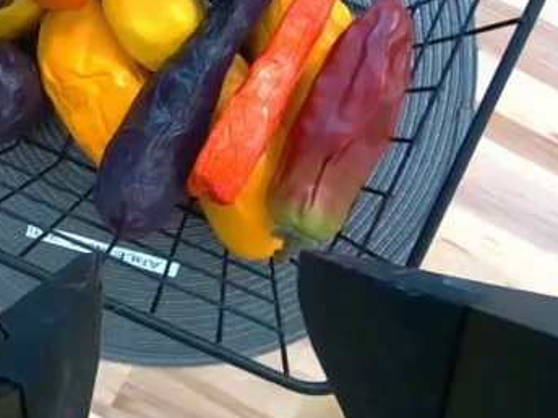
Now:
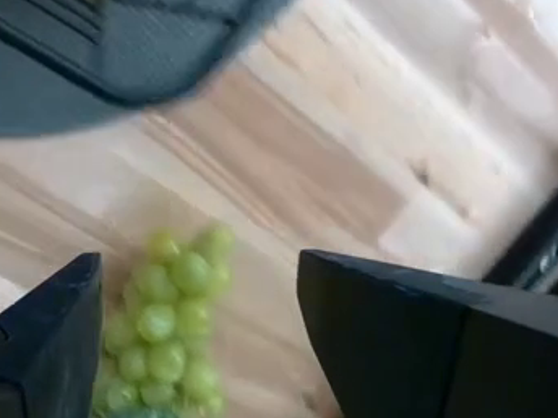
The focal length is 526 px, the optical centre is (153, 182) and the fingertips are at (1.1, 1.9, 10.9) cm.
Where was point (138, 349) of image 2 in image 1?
out of view
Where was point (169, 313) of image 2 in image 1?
out of view
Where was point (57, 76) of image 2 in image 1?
[242, 318]
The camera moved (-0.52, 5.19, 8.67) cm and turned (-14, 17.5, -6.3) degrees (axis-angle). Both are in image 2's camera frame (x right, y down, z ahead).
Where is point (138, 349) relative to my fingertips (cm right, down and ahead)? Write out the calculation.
In image 1: out of view, so can't triangulate
Depth ≈ 26.2 cm
Right of the camera = (x - centre x) × depth / focal length = (138 - 153) × 26.2 / 526 = -0.7 cm
Down from the camera = (y - centre y) × depth / focal length = (349 - 182) × 26.2 / 526 = 8.3 cm
Offset = (right, down, depth) - fingertips = (-0.7, 8.3, 26.2) - (1.1, 1.9, 10.9) = (-1.8, 6.4, 15.3) cm
Is that point where the fingertips would close? no
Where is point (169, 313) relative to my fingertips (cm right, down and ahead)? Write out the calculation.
In image 1: out of view, so can't triangulate
Depth ≈ 24.3 cm
Right of the camera = (x - centre x) × depth / focal length = (169 - 153) × 24.3 / 526 = 0.7 cm
Down from the camera = (y - centre y) × depth / focal length = (313 - 182) × 24.3 / 526 = 6.1 cm
Offset = (right, down, depth) - fingertips = (0.7, 6.1, 24.3) - (1.1, 1.9, 10.9) = (-0.4, 4.2, 13.4) cm
Is that point where the fingertips would close? no
